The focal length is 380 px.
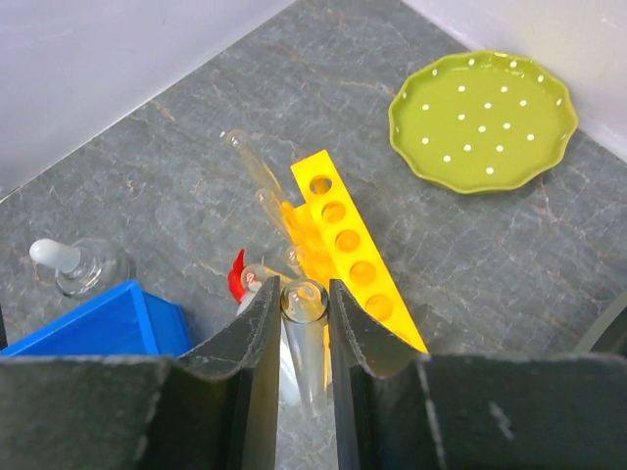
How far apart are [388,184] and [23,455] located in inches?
17.21

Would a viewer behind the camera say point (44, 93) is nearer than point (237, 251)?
No

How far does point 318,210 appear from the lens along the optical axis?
349mm

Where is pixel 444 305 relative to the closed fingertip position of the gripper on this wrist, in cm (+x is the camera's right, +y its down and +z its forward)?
(13.3, 4.8, 23.0)

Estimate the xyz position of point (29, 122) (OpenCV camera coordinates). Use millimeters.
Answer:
(-441, -177, 593)

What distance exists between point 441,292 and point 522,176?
0.491 ft

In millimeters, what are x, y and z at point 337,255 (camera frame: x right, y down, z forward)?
(22, 16, 328)

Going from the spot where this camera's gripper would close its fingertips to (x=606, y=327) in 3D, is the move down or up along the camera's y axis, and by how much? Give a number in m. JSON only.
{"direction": "down", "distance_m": 0.048}

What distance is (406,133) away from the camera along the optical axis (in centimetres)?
45.4

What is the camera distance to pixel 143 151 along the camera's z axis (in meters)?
0.56

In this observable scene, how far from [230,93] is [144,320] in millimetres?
360

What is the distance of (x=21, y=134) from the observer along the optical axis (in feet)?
1.96

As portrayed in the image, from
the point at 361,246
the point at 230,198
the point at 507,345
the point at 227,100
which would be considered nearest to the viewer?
the point at 361,246

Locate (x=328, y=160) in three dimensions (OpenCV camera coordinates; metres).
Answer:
(0.016, -0.073, 0.370)

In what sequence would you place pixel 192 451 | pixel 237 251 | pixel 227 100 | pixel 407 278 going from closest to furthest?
pixel 192 451 < pixel 407 278 < pixel 237 251 < pixel 227 100

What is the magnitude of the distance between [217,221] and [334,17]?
1.189 feet

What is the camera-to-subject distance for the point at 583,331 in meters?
0.34

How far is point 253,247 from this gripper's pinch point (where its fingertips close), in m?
0.31

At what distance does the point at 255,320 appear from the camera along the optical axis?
10.0 cm

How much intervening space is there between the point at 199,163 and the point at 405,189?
27.9 cm

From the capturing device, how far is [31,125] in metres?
0.60

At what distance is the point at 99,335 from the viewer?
0.41 metres

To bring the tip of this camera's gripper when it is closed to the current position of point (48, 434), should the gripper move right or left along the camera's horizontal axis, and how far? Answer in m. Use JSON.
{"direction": "left", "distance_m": 0.019}

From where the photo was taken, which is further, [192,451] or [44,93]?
[44,93]

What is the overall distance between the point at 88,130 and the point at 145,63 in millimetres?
149

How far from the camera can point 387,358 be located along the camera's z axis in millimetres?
74
